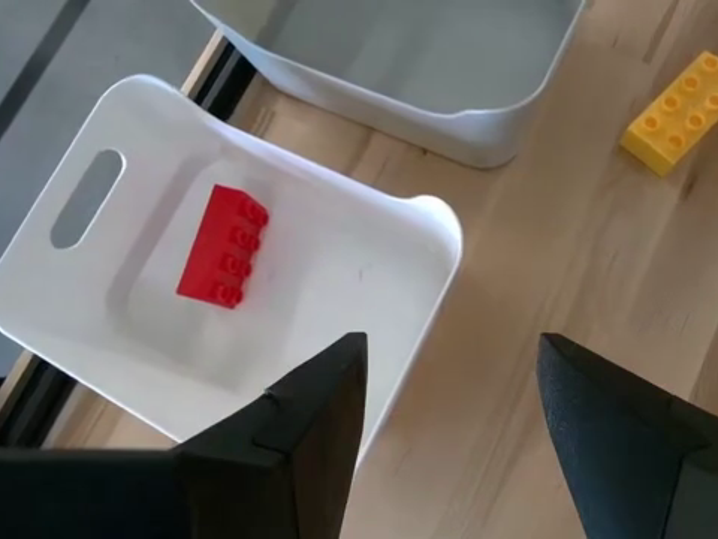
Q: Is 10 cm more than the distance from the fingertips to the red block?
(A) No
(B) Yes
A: A
